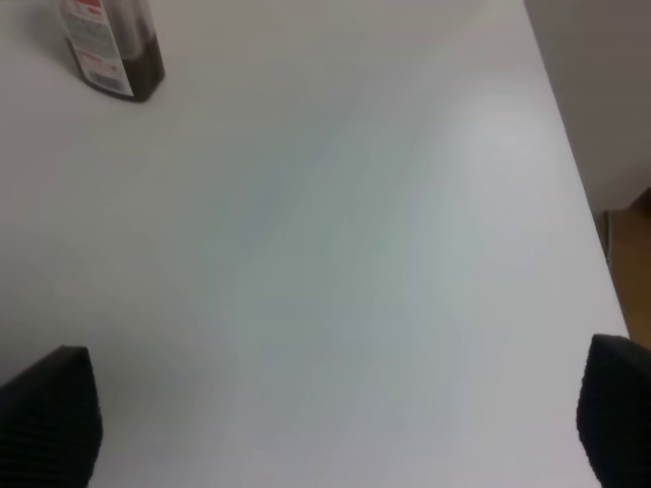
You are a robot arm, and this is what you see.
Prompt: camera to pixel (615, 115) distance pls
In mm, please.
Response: 901mm

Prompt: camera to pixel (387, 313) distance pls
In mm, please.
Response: 394mm

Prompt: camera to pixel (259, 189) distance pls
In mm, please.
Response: 429mm

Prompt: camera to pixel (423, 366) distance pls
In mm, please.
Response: 380mm

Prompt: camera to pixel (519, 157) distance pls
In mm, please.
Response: 468mm

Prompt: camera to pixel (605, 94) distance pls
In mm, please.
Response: 847mm

